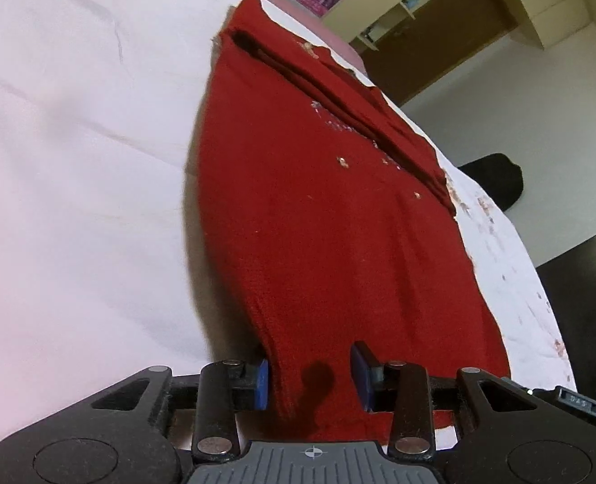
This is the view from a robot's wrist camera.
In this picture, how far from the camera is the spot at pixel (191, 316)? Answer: It's roughly 154 millimetres from the lens.
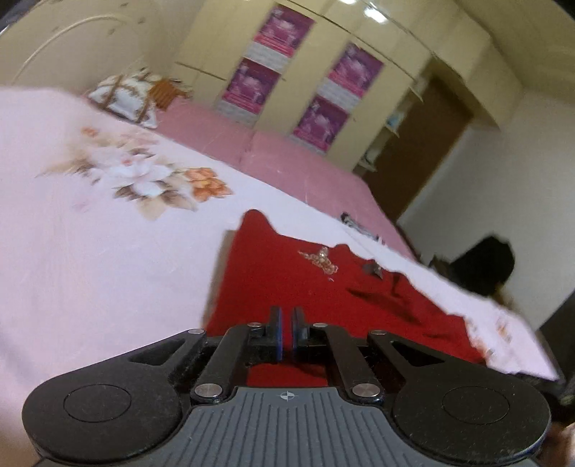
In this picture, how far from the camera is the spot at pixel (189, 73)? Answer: It's roughly 1955 millimetres from the lens.
